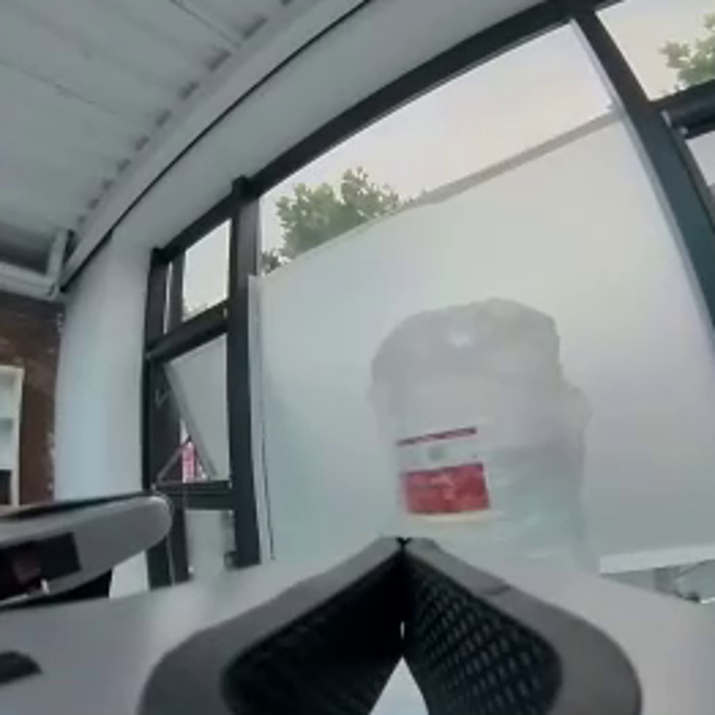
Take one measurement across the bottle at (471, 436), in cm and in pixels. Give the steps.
Real size ~ 24.9 cm
Edge pixels: (388, 441), (582, 430)
Apparent size = sqrt((582 - 388)**2 + (441 - 430)**2) = 194 px
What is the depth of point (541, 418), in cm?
47.1
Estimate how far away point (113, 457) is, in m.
1.861
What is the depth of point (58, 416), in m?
2.277
